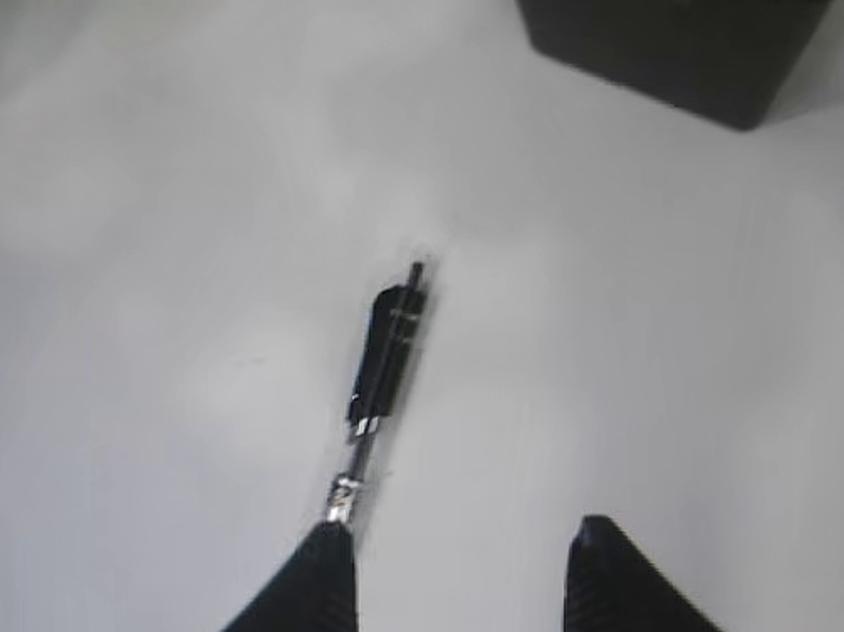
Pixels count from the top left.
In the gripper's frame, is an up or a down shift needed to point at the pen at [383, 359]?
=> It's down.
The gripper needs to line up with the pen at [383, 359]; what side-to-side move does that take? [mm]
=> Around 20 mm left.
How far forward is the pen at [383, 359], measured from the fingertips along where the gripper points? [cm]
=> The pen at [383, 359] is 14 cm ahead.
